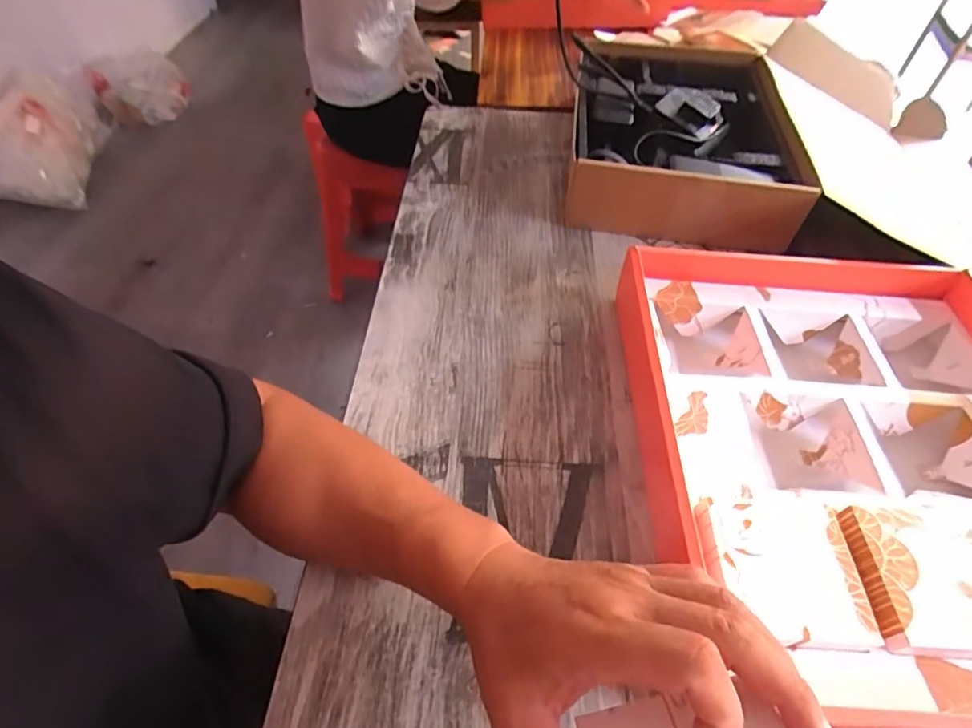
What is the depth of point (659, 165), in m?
0.658
